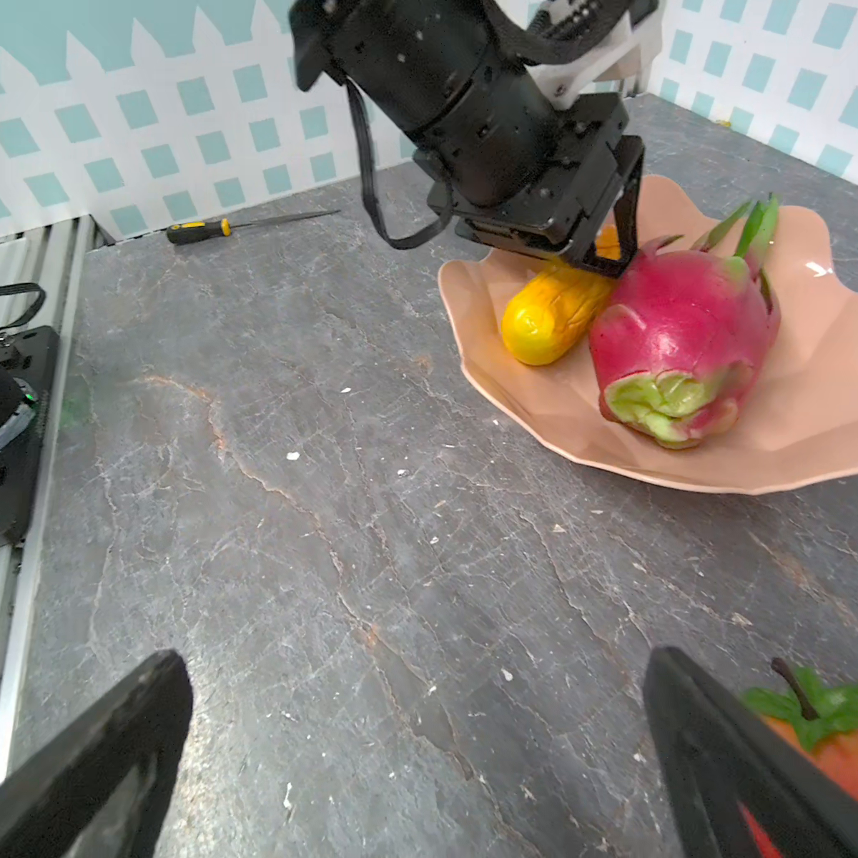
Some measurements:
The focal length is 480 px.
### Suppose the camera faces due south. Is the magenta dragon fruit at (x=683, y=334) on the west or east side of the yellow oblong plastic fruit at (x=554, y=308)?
West.

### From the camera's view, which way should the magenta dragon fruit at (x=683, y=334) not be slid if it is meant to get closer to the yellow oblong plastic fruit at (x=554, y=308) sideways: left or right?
Right.

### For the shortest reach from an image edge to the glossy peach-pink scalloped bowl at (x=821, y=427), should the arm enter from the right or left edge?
Right.

